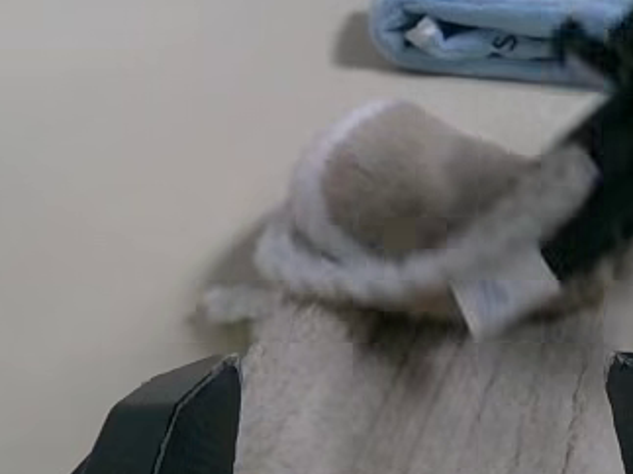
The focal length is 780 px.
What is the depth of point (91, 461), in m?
0.073
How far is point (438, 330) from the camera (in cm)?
21.9
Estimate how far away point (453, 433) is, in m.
0.190
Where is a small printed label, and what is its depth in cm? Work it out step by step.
Pixel: (520, 286)
Edges: (463, 315), (554, 274)
Apparent size = sqrt((554 - 463)^2 + (315 - 274)^2) = 100 px
Physical size ≈ 2.6 cm
Distance from the camera = focal length * physical size / apparent size = 780 * 2.6 / 100 = 20.3 cm
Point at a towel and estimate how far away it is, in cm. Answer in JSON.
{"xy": [467, 2], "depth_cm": 42.3}
